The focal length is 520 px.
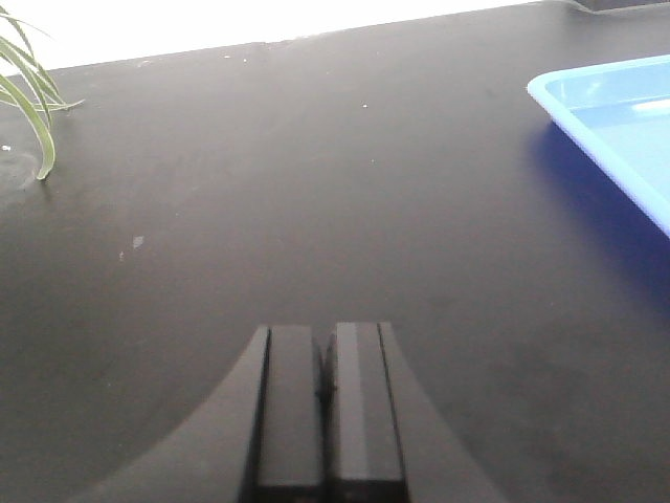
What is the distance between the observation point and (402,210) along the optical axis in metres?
0.376

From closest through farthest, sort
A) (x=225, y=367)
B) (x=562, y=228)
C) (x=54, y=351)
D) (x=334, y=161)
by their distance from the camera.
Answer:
1. (x=225, y=367)
2. (x=54, y=351)
3. (x=562, y=228)
4. (x=334, y=161)

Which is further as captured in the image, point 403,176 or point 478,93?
point 478,93

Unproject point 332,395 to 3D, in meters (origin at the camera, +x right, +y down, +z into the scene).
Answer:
(0.001, 0.029, 0.090)

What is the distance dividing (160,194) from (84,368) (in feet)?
0.614

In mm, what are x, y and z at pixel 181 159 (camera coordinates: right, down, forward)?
(-138, -68, 492)

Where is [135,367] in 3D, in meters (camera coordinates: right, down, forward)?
(-0.106, 0.076, 0.288)

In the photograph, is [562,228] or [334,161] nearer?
[562,228]

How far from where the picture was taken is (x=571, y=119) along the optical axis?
38.5 centimetres

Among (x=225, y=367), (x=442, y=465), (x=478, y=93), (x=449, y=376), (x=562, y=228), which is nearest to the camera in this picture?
(x=442, y=465)

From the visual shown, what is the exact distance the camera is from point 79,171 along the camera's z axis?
50.1 cm

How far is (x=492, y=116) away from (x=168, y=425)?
37.7cm

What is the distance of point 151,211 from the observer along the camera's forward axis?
0.423 m

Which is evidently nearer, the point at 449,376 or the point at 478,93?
the point at 449,376

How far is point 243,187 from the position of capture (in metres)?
0.435

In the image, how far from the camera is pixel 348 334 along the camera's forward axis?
0.105 m

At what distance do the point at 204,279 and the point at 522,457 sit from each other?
0.708 feet

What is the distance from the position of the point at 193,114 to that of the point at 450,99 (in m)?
0.282

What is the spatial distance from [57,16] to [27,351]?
0.620m

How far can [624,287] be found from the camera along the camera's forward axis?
287 mm

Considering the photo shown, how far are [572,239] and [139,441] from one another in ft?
0.896

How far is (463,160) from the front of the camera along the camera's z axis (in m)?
0.419

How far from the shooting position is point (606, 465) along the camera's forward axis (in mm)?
211
